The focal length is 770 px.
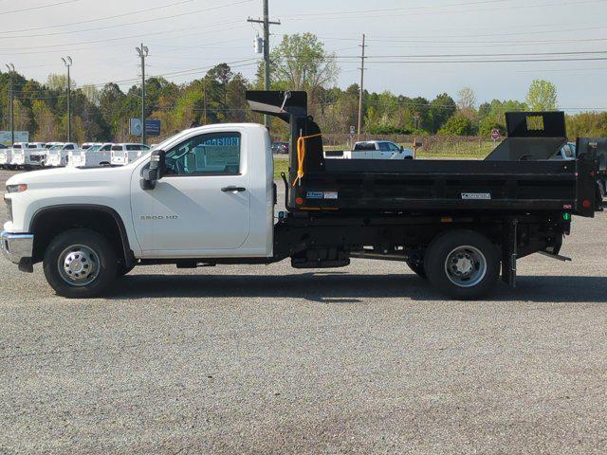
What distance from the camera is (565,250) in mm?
14477

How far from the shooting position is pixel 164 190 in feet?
30.3

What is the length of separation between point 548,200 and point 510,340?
2.56 m

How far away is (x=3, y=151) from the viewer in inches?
2231

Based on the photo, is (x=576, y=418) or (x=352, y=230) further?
(x=352, y=230)

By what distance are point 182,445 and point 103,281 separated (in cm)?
476

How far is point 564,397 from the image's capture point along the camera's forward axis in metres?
5.81

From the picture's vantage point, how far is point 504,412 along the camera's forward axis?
5473 mm

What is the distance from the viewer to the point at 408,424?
5.24 m

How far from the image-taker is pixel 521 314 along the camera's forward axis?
28.8 feet

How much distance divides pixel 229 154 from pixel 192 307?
1917 mm

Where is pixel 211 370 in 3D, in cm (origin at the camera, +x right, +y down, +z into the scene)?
(-77, 120, 645)

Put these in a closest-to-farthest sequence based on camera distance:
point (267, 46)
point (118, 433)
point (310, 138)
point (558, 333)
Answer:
point (118, 433), point (558, 333), point (310, 138), point (267, 46)

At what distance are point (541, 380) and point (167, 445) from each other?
310cm

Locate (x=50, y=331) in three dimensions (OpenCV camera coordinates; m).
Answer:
(-2.55, 1.05, 7.77)

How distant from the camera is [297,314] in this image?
863cm

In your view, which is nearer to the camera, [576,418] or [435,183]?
[576,418]

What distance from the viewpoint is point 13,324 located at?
26.4ft

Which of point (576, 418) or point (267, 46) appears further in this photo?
point (267, 46)

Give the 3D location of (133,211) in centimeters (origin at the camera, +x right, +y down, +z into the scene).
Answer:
(-204, -19, 921)

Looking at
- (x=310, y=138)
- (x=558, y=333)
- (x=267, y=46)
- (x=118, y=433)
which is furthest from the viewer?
(x=267, y=46)

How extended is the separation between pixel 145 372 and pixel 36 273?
5.60 metres

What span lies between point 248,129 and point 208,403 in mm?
4579
